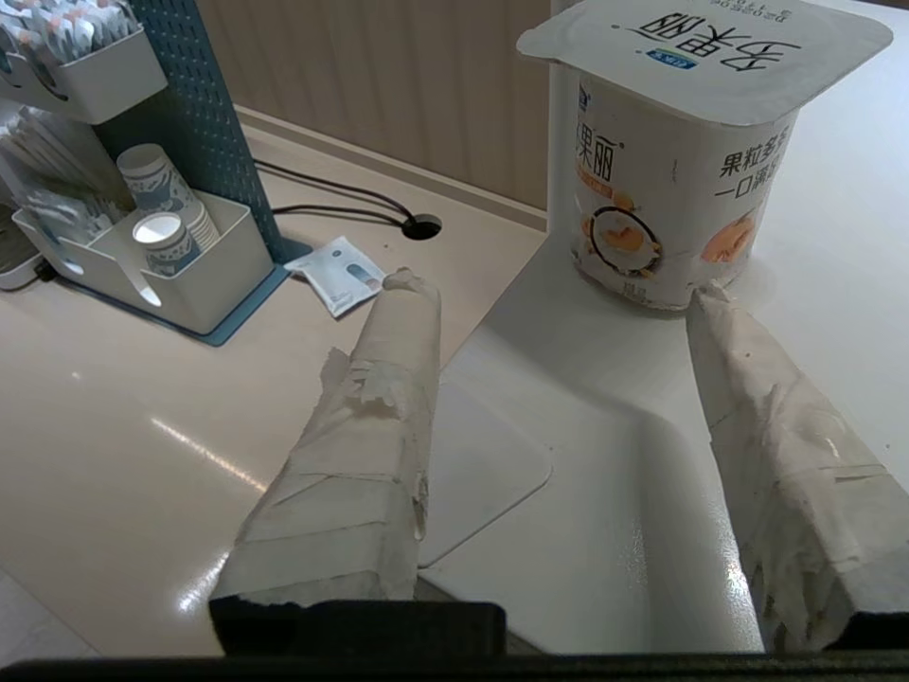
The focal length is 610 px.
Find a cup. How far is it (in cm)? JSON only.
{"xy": [159, 233], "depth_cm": 69.6}
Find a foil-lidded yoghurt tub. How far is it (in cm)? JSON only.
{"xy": [703, 69], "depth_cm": 12.6}
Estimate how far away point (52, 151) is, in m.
0.773
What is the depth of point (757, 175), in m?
0.140
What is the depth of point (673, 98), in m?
0.118
